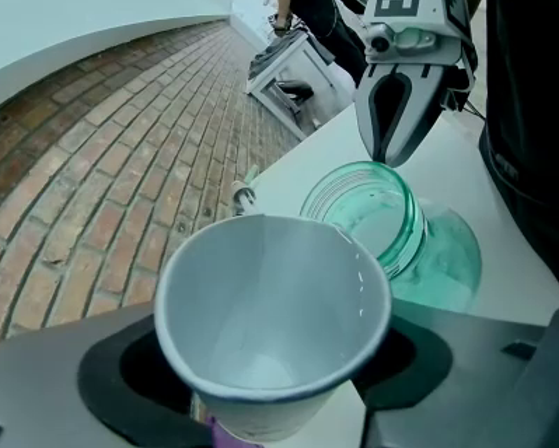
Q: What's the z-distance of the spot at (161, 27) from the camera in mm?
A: 738 millimetres
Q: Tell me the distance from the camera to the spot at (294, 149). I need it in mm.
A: 606 millimetres
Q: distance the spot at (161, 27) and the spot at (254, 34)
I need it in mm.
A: 3281 millimetres
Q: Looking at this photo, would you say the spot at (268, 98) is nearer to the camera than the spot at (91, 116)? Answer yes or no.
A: No
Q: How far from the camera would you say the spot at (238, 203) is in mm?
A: 601 millimetres
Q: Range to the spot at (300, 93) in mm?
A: 2176 millimetres
